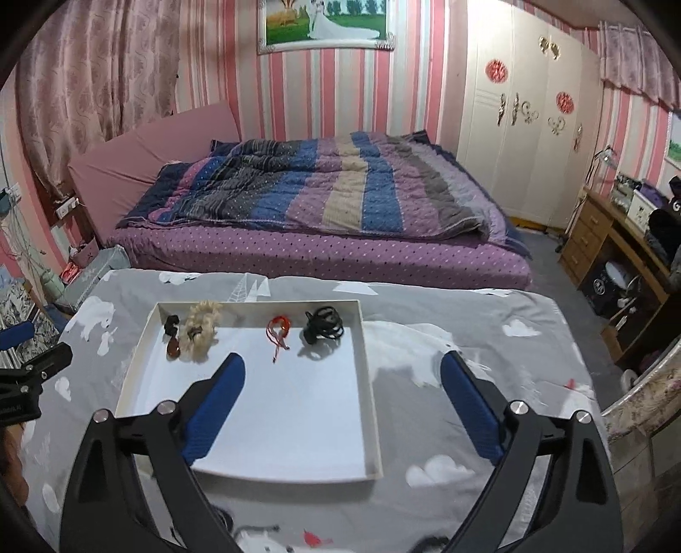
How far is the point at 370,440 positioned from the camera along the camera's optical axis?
0.811ft

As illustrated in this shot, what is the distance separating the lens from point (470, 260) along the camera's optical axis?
0.94 meters

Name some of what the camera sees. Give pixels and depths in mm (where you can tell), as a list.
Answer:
- red cord bracelet (279, 332)
- black hair tie (324, 326)
- wooden desk (605, 238)
- striped quilt (341, 187): 1251 mm
- cream scrunchie (200, 326): 339 mm
- white tray (365, 383): 295 mm

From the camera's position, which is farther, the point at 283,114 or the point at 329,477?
the point at 283,114

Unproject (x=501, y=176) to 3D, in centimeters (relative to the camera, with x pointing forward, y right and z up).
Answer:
(191.8, 145.5, 93.7)

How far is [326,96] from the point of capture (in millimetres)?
2162

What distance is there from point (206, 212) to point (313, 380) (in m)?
1.11

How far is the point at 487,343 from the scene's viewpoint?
0.34m

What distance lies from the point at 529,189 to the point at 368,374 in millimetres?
2607

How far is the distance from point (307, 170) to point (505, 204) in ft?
6.21

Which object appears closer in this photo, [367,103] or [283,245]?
[283,245]

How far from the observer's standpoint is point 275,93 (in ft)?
7.08

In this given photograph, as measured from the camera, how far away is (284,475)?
8.66 inches

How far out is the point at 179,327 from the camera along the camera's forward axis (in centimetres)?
34.6

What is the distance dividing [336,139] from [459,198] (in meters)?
1.47

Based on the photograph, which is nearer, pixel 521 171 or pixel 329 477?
pixel 329 477

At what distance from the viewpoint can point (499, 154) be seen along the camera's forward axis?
5.863ft

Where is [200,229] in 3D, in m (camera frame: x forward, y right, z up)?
(1.081, -0.652, 0.236)
